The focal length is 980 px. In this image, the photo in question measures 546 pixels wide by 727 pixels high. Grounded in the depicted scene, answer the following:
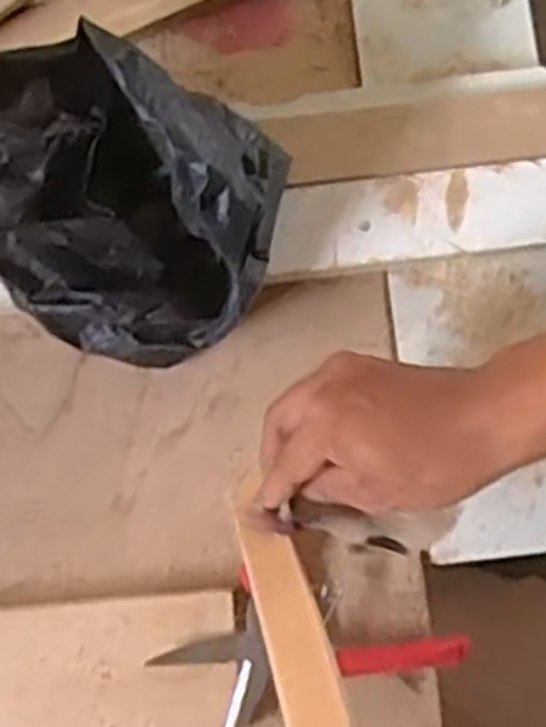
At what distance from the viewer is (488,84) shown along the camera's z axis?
23.93 inches

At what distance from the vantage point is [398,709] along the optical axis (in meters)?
0.60

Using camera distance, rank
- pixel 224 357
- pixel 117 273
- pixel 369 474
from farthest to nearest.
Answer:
pixel 224 357 → pixel 117 273 → pixel 369 474

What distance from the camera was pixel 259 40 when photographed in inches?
25.35

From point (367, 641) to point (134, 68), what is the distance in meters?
0.36

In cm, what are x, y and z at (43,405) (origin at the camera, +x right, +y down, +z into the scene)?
(-14.5, 2.5, 63.8)

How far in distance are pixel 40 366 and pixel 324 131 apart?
0.771 ft

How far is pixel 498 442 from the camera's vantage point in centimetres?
46.8

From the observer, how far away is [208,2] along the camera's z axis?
2.090 feet

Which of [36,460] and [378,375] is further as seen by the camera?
[36,460]

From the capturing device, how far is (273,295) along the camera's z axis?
2.082 feet

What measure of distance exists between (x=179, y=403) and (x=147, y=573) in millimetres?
102

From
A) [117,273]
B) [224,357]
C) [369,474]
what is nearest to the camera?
[369,474]

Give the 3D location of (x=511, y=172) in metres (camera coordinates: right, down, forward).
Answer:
(0.147, -0.117, 0.591)

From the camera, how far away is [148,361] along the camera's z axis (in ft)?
2.01

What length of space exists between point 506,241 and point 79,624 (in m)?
0.34

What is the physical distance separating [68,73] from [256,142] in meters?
0.12

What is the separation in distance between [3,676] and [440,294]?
0.35 metres

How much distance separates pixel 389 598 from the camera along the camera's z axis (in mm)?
612

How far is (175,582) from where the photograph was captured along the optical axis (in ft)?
2.02

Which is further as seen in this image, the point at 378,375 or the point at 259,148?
the point at 259,148

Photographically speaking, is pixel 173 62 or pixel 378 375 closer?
pixel 378 375

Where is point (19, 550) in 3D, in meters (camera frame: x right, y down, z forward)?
(-0.154, 0.111, 0.627)
